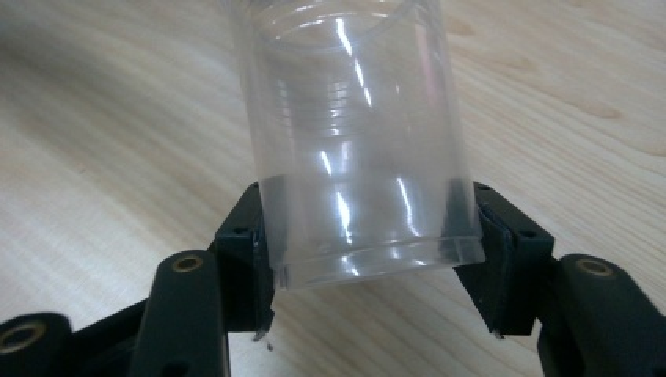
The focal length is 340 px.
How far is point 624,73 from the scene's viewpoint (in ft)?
0.581

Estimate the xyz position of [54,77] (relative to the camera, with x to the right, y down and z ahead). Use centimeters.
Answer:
(-12.5, -4.9, 15.2)

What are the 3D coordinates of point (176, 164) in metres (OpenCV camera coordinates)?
(-0.066, -0.010, 0.144)

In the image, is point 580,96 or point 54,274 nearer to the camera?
point 54,274

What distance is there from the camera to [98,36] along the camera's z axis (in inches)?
6.30

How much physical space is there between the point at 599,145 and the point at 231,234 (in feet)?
0.584

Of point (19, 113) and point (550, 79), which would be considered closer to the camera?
point (19, 113)

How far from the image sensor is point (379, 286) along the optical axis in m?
0.135

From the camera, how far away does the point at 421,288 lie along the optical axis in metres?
0.136

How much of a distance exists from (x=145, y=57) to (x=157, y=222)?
80 mm

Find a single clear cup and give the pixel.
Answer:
(352, 142)

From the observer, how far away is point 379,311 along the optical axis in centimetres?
13.3

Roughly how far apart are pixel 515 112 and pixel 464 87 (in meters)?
0.028

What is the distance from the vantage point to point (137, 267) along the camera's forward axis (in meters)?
0.131

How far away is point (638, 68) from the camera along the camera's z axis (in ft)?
0.587

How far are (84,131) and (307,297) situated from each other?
0.119m

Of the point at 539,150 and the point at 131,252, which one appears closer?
the point at 131,252

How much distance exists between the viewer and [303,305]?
13.1 centimetres
